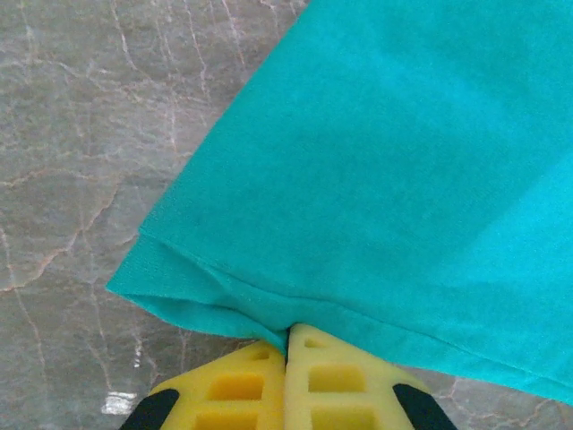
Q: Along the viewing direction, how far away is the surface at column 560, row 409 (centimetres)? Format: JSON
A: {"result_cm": 10.8}
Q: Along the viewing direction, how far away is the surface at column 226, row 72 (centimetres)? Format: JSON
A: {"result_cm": 9.4}
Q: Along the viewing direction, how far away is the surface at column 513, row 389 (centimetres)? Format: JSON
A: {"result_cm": 10.6}
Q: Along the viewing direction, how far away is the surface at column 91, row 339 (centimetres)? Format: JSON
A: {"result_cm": 9.3}
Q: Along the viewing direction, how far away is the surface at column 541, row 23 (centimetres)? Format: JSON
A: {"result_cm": 10.1}
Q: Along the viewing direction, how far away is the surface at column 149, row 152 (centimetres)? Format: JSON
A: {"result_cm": 9.3}
